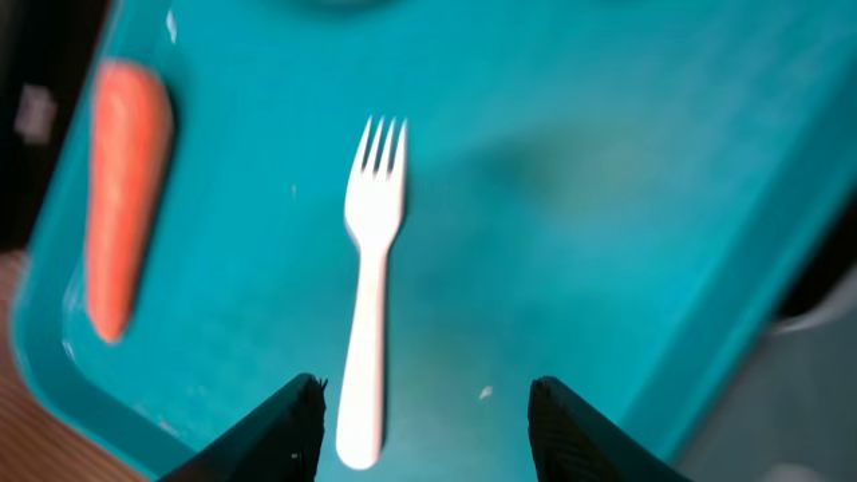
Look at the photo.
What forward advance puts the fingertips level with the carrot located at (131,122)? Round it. roughly 12 centimeters
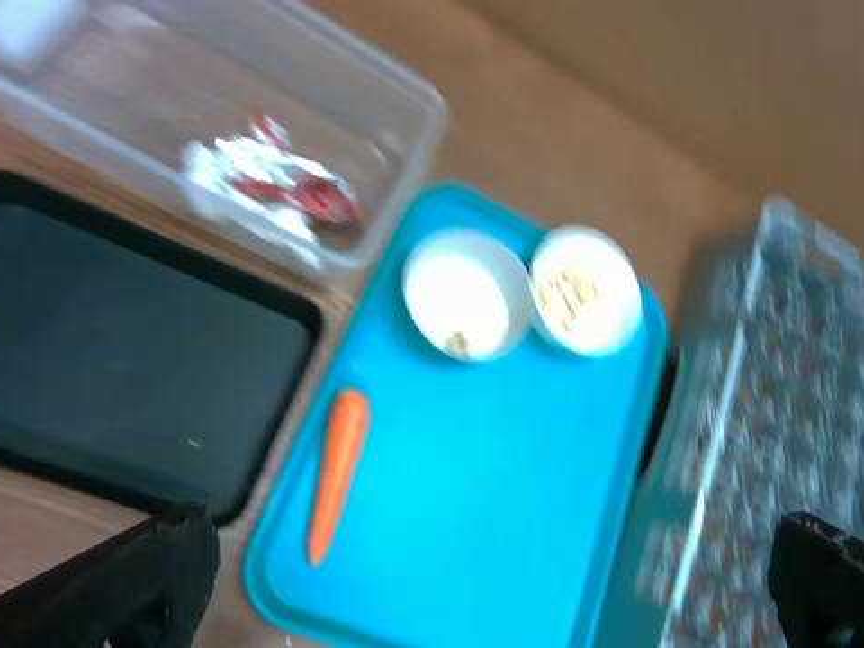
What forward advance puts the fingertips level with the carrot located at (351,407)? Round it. roughly 33 centimeters
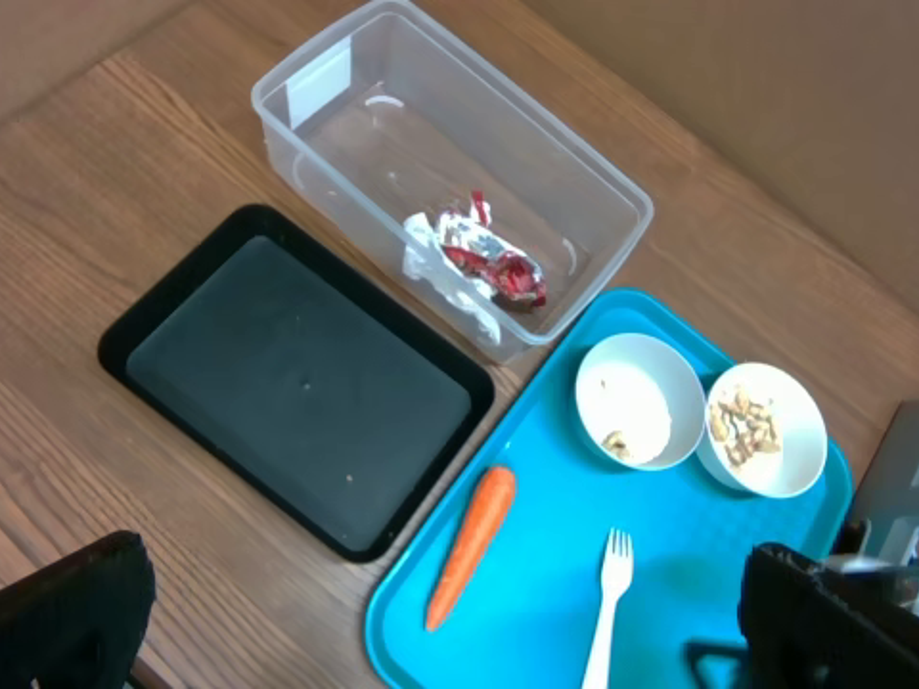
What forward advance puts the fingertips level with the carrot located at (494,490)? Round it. roughly 33 centimeters
